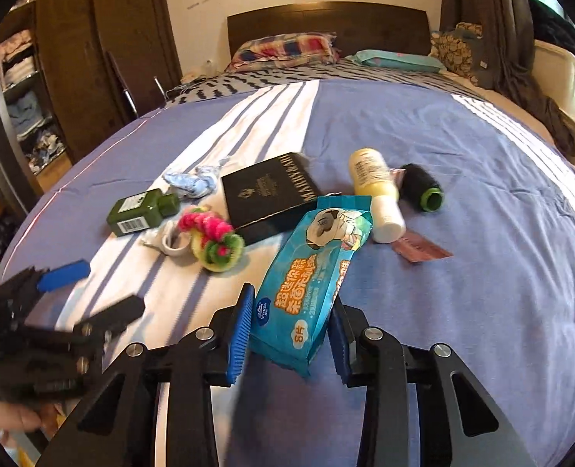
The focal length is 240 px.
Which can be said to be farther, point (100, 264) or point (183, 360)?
point (100, 264)

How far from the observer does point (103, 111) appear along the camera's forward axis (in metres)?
1.00

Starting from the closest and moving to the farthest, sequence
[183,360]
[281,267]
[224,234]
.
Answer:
[183,360] < [281,267] < [224,234]

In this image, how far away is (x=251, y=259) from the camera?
16.0 centimetres

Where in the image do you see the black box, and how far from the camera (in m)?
(269,195), 0.173 m

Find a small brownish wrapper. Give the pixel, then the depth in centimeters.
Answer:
(421,249), 13.8 centimeters

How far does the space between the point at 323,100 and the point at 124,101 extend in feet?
4.72

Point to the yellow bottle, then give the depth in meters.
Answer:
(375, 189), 0.155 meters

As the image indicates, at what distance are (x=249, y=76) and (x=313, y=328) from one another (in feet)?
4.29

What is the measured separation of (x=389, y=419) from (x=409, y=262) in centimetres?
11.3

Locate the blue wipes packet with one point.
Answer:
(317,272)

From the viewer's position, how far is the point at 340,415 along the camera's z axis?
0.270ft

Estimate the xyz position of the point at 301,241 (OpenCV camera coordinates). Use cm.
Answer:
(0.7, 0.4, 12.2)

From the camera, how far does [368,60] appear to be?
3.212 feet

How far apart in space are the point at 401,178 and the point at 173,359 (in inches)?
7.58

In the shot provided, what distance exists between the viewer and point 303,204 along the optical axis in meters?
0.16

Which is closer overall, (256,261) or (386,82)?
(256,261)

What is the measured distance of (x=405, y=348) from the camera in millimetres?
70

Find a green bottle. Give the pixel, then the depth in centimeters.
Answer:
[142, 212], 19.2 centimeters

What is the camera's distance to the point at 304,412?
8.5 cm

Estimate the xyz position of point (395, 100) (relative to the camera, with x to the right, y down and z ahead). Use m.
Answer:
(0.242, -0.299, 0.431)

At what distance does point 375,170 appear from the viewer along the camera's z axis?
16.3cm

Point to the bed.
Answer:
(479, 218)
